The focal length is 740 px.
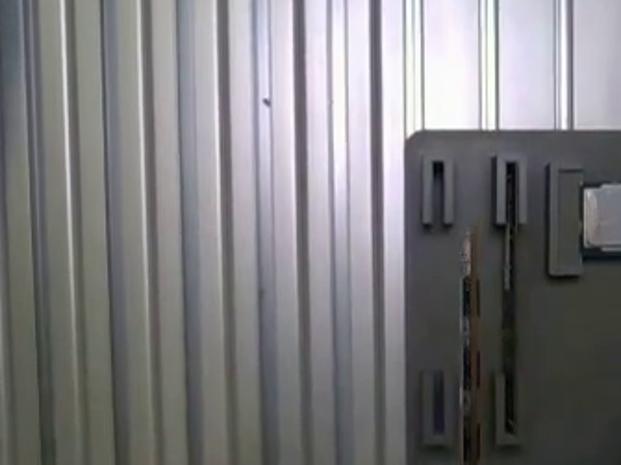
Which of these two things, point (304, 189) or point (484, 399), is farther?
point (304, 189)

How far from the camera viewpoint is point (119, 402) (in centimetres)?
40.1

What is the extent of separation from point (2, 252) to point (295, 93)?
0.176m

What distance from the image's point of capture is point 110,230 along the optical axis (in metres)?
0.404

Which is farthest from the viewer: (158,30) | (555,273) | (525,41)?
(158,30)

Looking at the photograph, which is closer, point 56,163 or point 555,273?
point 555,273

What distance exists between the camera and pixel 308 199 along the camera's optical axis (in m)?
0.390

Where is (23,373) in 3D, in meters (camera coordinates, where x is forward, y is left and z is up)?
(0.407, 0.151, -0.076)

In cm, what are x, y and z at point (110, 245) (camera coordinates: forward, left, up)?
(40.4, 10.4, -0.8)

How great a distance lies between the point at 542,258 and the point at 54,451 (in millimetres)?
280

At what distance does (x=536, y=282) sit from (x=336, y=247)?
10.6 cm

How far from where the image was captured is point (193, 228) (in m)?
0.398

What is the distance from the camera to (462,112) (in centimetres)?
38.1

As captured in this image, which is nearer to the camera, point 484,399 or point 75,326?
point 484,399

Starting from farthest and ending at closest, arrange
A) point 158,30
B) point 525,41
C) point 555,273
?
1. point 158,30
2. point 525,41
3. point 555,273

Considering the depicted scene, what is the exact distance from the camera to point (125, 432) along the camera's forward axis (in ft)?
1.314

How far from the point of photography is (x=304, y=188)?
0.391 metres

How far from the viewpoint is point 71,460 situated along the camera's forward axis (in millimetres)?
402

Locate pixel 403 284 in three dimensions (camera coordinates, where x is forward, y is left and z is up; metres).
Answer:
(0.380, -0.049, -0.027)

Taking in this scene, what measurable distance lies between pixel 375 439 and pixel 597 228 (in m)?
0.159

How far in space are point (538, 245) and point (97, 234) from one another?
0.230 meters

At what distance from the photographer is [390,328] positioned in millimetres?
382

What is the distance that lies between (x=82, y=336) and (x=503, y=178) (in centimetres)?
23.5
